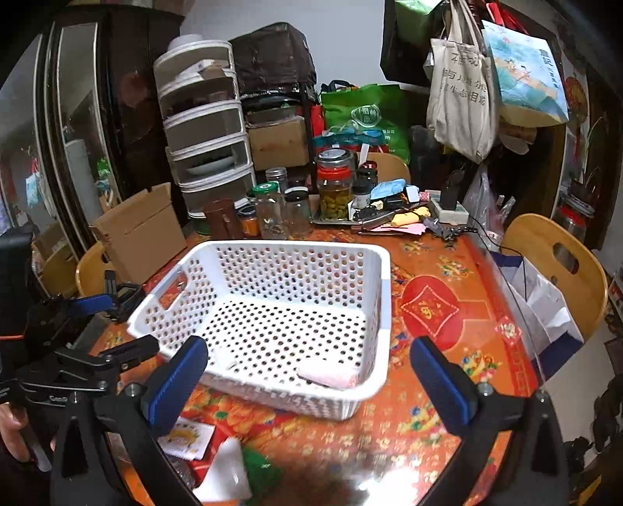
Quick one: the white perforated basket near (384, 308) or the pink rolled cloth near (331, 376), which is farther out from the camera?
1) the white perforated basket
2) the pink rolled cloth
2) the pink rolled cloth
How far into the scene is the crumpled white wad near (224, 358), counting from the camera?
1) 65.4 cm
2) 7.2 cm
3) 15.0 cm
4) 31.3 cm
4) 31.3 cm
Need depth of the yellow-printed sachet near (187, 436) from the camera.
1) 14.6 cm
2) 21.1 cm
2) 21.1 cm
I'd like to know which is nearer the camera: the surface at (376, 269) or the surface at (491, 139).
1) the surface at (376, 269)
2) the surface at (491, 139)
1) the surface at (376, 269)
Which is at a greater distance from the camera, the surface at (449, 222) or the surface at (382, 305)?
1) the surface at (382, 305)
2) the surface at (449, 222)
2) the surface at (449, 222)
Not the pixel distance, the real one: how far is the pink rolled cloth near (331, 376) from the surface at (376, 269)?
1) 4.0 cm
2) 7.6 cm
3) 14.7 cm
3) 14.7 cm
the camera and the surface at (423, 251) less than 100 cm apart?
1) No
2) Yes
2) Yes
